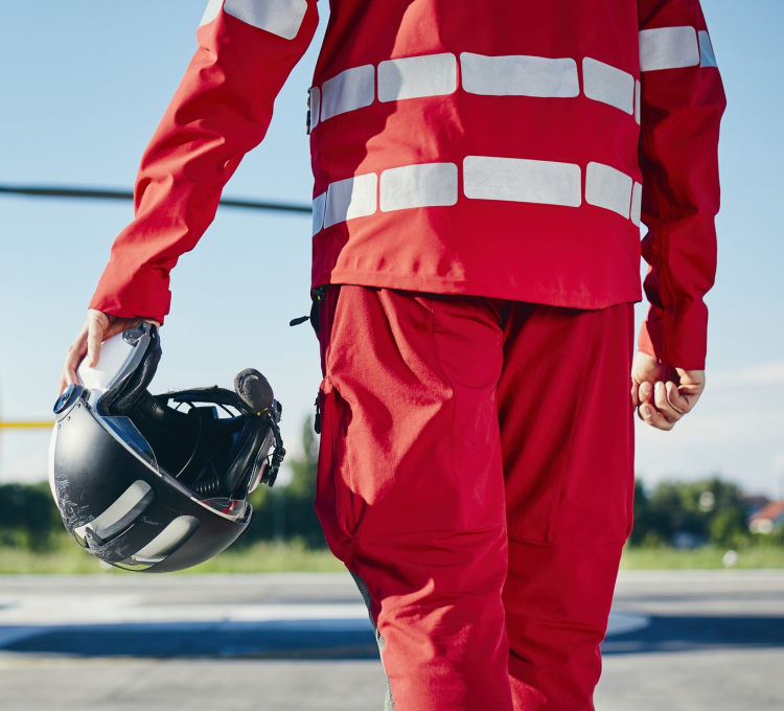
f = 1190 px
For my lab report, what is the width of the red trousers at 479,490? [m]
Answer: My estimate is 0.444 meters.
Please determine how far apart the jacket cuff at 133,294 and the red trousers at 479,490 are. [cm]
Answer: Looks like 57.1 centimeters.
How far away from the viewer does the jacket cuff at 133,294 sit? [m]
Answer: 1.714 meters from the camera.
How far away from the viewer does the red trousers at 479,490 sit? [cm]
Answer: Close to 162.5 centimeters.
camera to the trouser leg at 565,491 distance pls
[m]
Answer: Around 1.754 meters.
